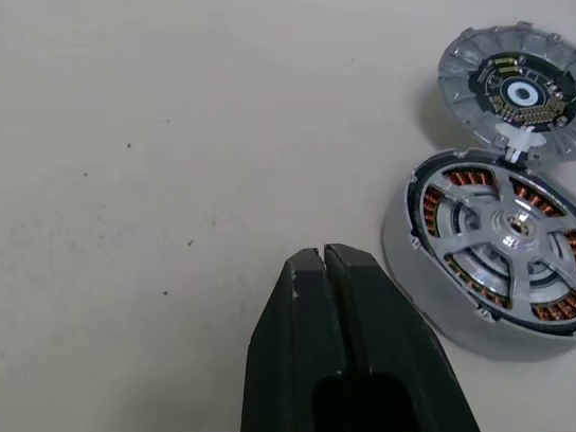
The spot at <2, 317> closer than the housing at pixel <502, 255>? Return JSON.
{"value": true}

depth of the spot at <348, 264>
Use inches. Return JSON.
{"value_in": 3.2}

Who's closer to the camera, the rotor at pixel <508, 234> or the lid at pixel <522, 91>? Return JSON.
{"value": "rotor"}

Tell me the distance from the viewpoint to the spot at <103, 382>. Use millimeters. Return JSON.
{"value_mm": 127}

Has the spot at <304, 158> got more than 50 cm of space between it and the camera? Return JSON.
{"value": false}

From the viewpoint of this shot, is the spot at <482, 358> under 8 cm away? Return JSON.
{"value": false}

